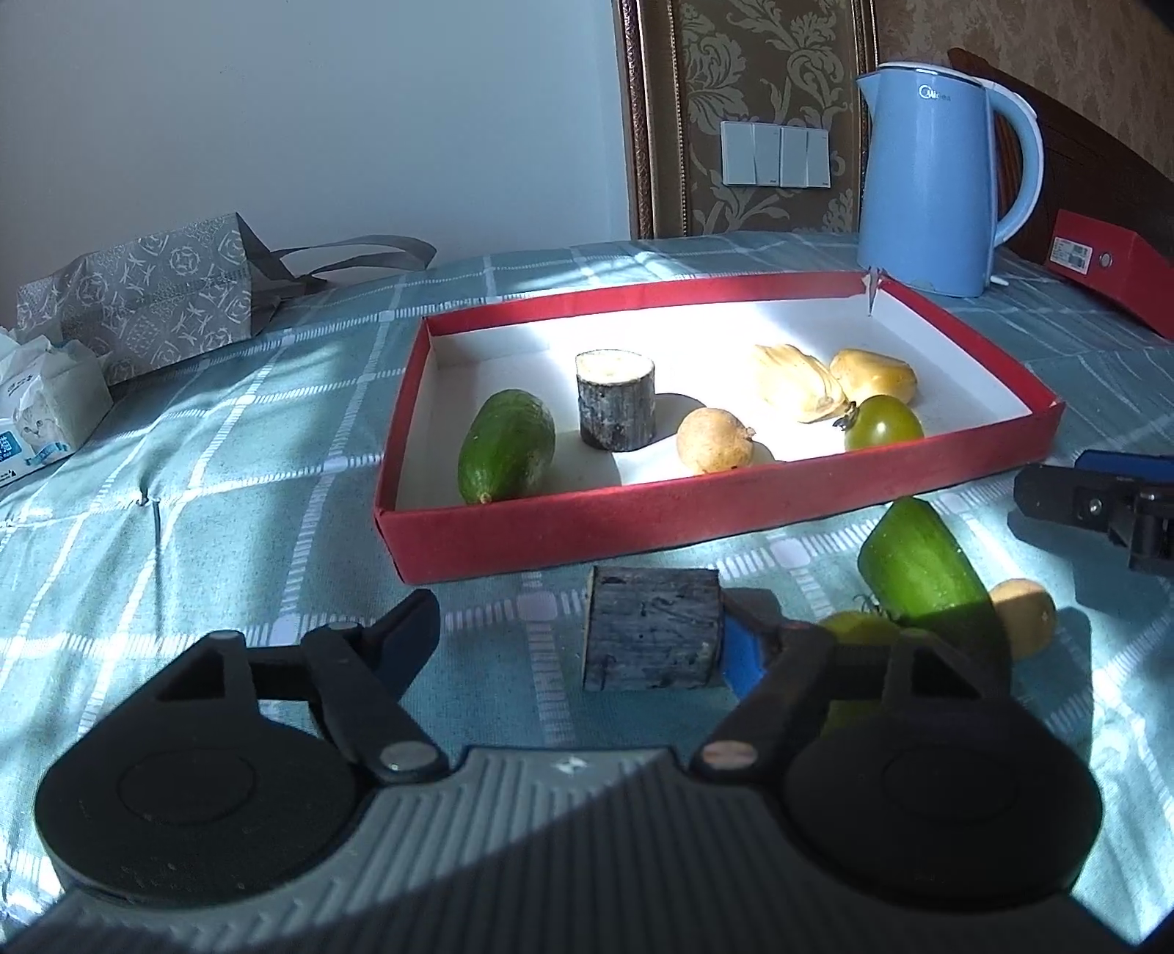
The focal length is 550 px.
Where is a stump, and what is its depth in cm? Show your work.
Location: (654, 624)
Edges: (585, 628), (722, 632)
Apparent size = √((722 − 585)² + (632 − 628)²) = 137 px
True size ≈ 3.2 cm
Distance from the camera = focal length × true size ÷ apparent size = 550 × 3.2 ÷ 137 = 12.8 cm
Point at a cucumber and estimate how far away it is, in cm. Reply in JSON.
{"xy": [507, 452], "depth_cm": 17.3}
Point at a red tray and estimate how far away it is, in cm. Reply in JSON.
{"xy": [552, 525], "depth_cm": 17.0}
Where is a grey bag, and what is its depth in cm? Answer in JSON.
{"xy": [161, 299], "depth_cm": 37.6}
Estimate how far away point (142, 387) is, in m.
0.380
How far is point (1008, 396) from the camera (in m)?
0.224
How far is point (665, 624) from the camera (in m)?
0.122
